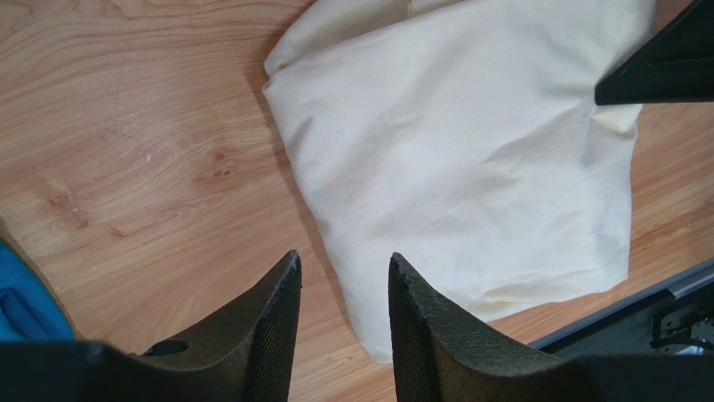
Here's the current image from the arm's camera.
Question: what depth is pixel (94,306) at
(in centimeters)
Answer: around 28.4 cm

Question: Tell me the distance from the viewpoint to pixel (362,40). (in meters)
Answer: around 0.242 m

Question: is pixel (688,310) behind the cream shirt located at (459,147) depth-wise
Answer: yes

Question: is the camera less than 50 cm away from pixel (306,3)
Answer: yes

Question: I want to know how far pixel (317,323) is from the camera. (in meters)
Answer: around 0.344 m

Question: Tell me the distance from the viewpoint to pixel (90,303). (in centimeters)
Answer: around 28.2 cm

